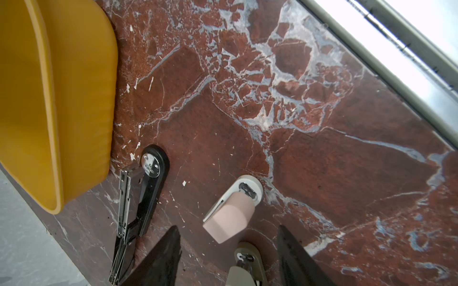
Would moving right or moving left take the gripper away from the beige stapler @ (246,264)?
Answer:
left
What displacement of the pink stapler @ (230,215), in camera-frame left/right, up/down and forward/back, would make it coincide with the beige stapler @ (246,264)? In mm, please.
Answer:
right by 17 mm / down by 66 mm / forward by 44 mm
